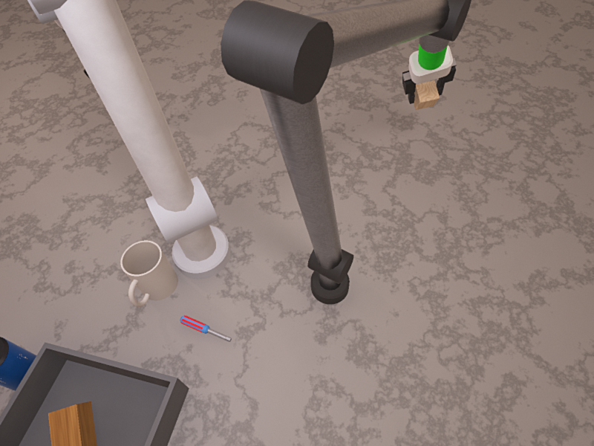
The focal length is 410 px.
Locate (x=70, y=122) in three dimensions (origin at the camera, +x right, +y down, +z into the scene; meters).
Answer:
(-0.659, -0.292, 1.186)

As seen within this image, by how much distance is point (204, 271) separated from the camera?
84.8 centimetres

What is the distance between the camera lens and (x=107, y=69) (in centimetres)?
52.0

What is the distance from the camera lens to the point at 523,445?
67.0 centimetres

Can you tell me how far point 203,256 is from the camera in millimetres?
848

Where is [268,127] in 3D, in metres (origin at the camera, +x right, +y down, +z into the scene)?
(-0.079, -0.265, 1.133)

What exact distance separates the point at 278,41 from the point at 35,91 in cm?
131.1

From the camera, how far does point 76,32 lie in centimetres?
48.5

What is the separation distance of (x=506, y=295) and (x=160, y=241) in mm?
749

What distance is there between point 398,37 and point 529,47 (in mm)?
1112

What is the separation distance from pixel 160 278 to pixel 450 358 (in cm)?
57.0

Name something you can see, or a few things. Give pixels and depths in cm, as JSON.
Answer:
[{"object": "mug", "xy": [152, 280], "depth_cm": 78.6}, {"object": "cube", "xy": [425, 95], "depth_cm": 82.9}, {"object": "screwdriver", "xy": [202, 327], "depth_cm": 79.4}]

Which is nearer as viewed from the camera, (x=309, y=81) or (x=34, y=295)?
(x=309, y=81)

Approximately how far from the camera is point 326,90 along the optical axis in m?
1.212

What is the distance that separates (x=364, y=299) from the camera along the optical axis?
83.0cm

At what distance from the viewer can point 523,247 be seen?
0.879 meters

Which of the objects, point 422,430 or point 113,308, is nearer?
point 422,430

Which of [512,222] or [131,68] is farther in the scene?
[512,222]
